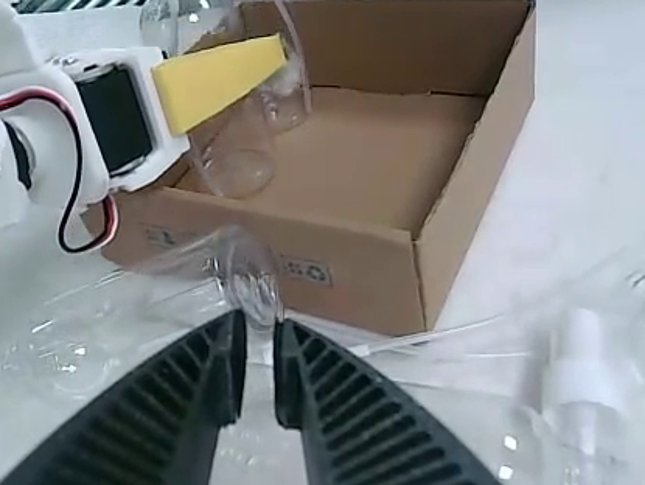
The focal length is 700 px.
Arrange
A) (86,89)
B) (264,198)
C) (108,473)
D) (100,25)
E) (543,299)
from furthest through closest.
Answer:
(100,25)
(264,198)
(543,299)
(86,89)
(108,473)

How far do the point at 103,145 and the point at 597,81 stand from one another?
9.46 inches

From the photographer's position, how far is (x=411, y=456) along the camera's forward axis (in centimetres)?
9.6

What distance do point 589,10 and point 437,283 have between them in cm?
22.8

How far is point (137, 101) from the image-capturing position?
232 mm

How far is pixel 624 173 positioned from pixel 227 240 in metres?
0.17

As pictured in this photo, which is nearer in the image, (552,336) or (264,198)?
(552,336)

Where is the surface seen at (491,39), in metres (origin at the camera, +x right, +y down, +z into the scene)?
(0.076, -0.091, 0.316)

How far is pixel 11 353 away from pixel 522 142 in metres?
0.24

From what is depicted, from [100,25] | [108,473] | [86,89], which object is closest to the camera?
[108,473]

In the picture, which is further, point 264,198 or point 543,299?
point 264,198

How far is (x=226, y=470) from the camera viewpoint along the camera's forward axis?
0.23 m

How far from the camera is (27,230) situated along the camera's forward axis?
0.35 meters

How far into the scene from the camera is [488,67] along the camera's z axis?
1.074ft

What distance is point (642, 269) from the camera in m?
0.26

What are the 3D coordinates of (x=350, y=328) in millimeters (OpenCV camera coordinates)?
(10, 32, 263)

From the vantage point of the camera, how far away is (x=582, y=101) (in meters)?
0.33

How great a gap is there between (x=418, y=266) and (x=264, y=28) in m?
0.17

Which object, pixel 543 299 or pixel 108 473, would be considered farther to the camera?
pixel 543 299

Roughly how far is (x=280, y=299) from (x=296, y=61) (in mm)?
137

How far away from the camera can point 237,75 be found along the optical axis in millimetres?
273

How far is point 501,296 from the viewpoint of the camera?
26.2cm

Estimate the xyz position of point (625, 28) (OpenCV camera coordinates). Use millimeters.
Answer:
(156, -111, 370)
